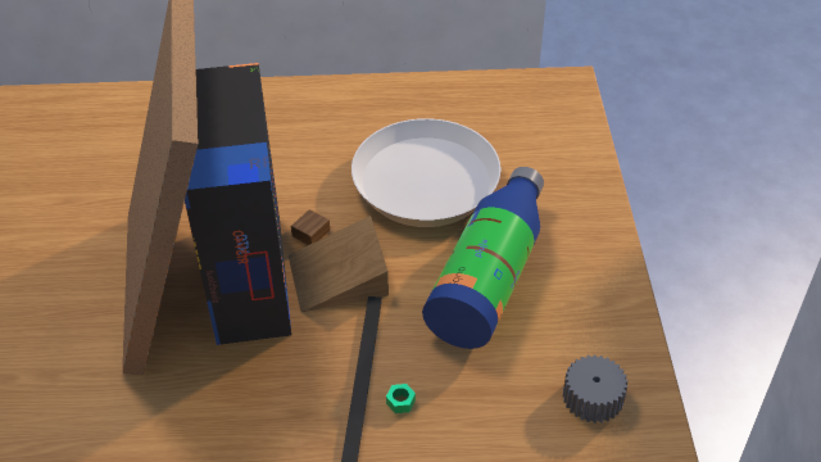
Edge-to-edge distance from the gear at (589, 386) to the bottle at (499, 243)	0.063 m
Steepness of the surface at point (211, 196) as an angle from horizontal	90°
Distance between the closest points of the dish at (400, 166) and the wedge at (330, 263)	0.018 m
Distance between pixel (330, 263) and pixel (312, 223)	0.050 m
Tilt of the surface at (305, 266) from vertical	67°
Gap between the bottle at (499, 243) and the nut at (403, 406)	0.055 m
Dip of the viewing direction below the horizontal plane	46°
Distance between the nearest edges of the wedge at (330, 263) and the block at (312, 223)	0.004 m
